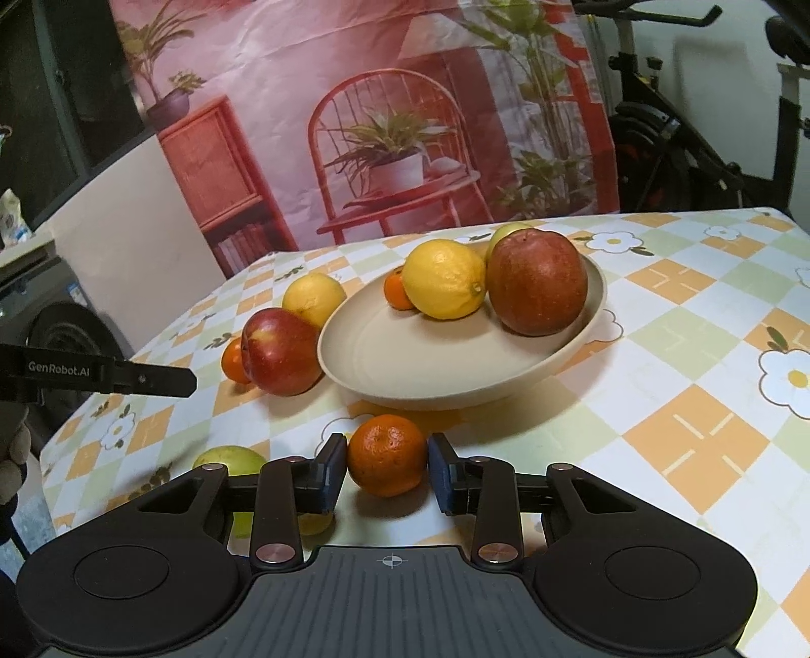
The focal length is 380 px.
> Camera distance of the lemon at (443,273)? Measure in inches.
The depth is 9.1 in.
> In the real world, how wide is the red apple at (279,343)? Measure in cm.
Close to 5.2 cm.
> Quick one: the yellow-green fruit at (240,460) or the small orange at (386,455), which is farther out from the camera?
The yellow-green fruit is further.
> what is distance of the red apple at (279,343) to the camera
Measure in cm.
24.0 cm or so.
